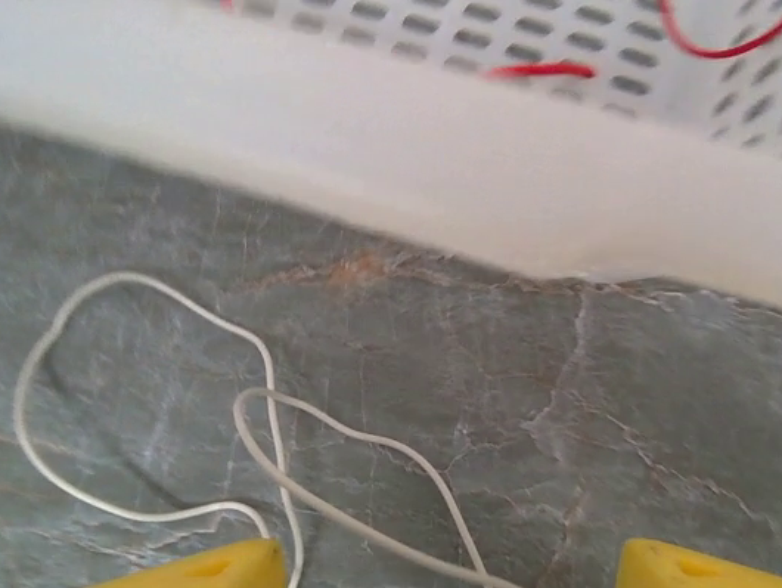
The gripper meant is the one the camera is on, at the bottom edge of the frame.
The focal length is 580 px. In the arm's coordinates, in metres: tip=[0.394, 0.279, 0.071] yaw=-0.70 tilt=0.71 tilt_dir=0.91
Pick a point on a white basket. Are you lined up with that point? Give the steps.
White basket: pixel (347, 110)
Where the gripper would land, going straight down: (458, 544)
Gap right in the image ≈ -0.007 m
Gap up in the image ≈ 0.042 m
Image right, in the arm's axes = (cos(yaw), sin(yaw)) = (cos(-0.70), sin(-0.70)) = (0.765, -0.644)
Image up, in the arm's axes = (-sin(yaw), cos(yaw)) = (0.644, 0.765)
Move = gap right * image right + gap up * image up = -0.007 * (0.765, -0.644) + 0.042 * (0.644, 0.765) = (0.022, 0.037) m
New position = tip + move = (0.394, 0.279) + (0.022, 0.037) = (0.416, 0.316) m
Distance to move = sqrt(0.022^2 + 0.037^2) = 0.043 m
Lined up (within 0.02 m)? 0.043 >= 0.02, so no
